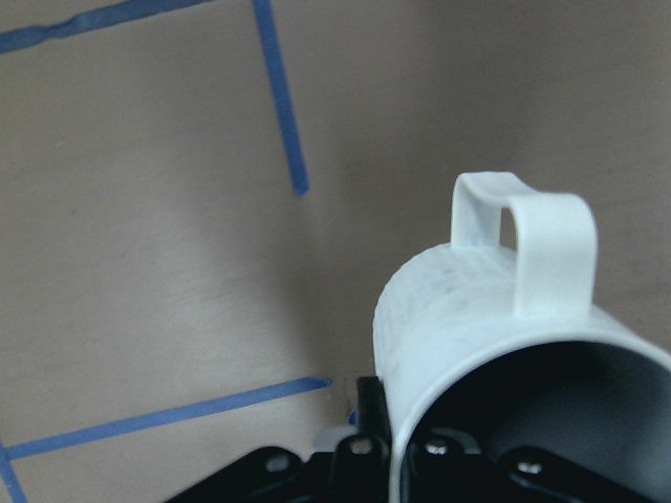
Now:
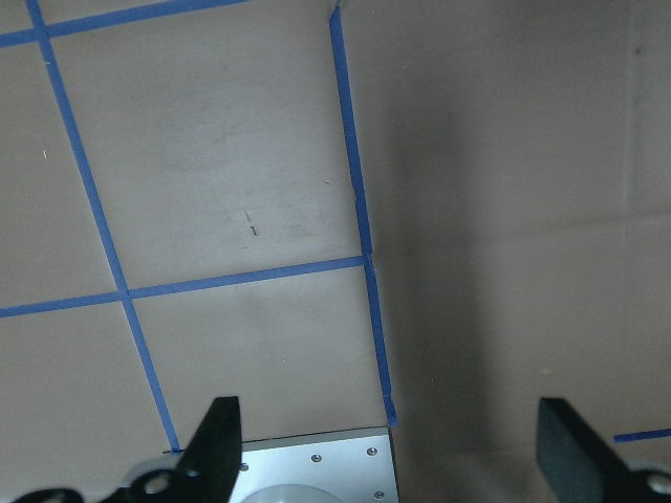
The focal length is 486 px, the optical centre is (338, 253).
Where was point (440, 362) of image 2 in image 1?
out of view
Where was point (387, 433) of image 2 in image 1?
out of view
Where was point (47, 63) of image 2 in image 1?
out of view
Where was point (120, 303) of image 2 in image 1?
out of view
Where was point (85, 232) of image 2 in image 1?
out of view
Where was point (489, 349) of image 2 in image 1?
out of view
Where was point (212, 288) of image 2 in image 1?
out of view
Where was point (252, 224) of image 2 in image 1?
out of view
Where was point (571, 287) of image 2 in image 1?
out of view
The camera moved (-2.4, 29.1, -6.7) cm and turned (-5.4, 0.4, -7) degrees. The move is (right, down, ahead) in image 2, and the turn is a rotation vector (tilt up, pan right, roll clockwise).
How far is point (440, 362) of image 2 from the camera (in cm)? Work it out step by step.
In image 1: out of view, so can't triangulate
Depth ≈ 49.8 cm
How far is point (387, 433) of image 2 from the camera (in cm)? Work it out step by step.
In image 1: out of view, so can't triangulate
Depth ≈ 51.6 cm
